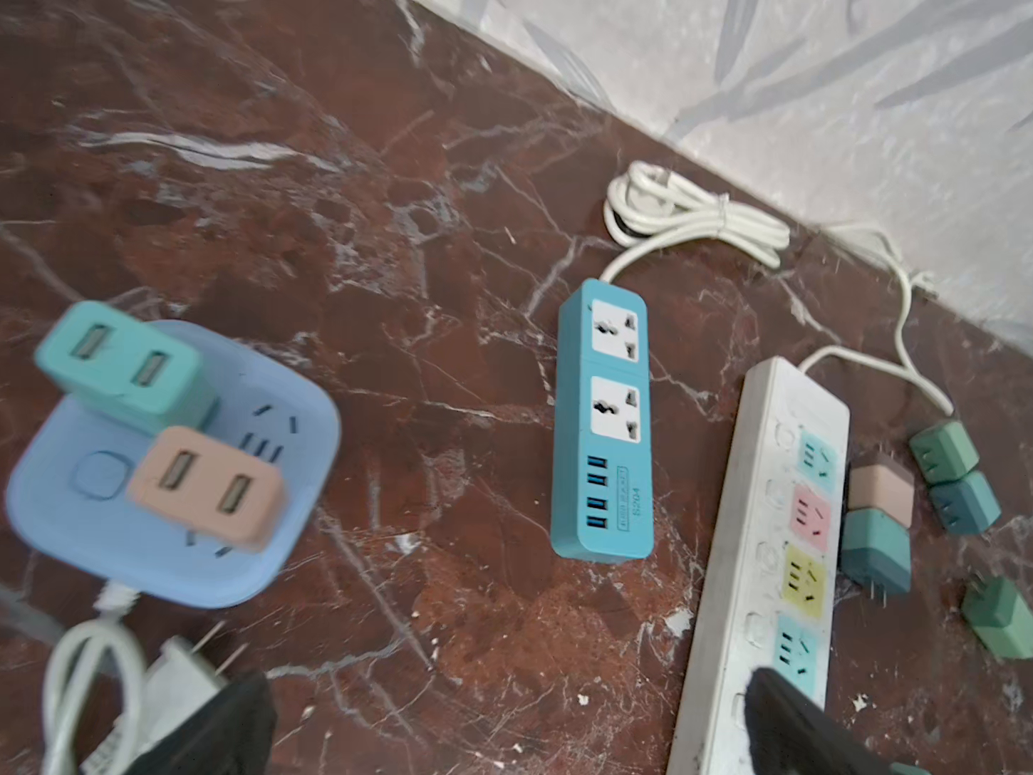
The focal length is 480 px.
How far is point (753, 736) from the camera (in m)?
0.091
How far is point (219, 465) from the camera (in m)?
0.157
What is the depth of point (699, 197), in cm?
38.0
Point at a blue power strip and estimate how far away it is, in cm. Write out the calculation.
Pixel: (604, 479)
Opposite edges: (601, 282), (601, 561)
Size in the image = 561 - 282 = 279 px
True size ≈ 16.1 cm
Distance from the camera = focal length × true size / size in the image = 480 × 16.1 / 279 = 27.7 cm
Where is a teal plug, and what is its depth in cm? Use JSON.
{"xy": [941, 446], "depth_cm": 41.8}
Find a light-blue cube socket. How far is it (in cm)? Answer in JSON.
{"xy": [964, 500], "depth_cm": 40.7}
